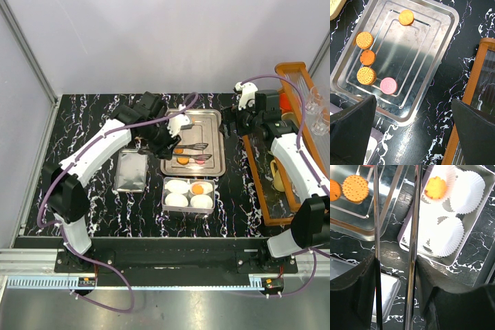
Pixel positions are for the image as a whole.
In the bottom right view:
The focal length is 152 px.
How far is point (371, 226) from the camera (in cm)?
31.5
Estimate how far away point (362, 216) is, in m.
0.309
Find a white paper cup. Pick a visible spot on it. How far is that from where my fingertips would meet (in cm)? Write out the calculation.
Where the fingertips would meet: pixel (397, 257), depth ≈ 14.9 cm
White paper cup: pixel (470, 186), depth ≈ 29.3 cm
Ahead = object depth - fingertip depth = 29.3 - 14.9 = 14.4 cm
Right of the fingertips ≈ 14.1 cm
Down from the fingertips ≈ -12.0 cm
Straight-line distance = sqrt(ahead^2 + right^2 + down^2) = sqrt(14.4^2 + 14.1^2 + (-12.0)^2) = 23.5 cm
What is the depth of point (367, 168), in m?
0.292
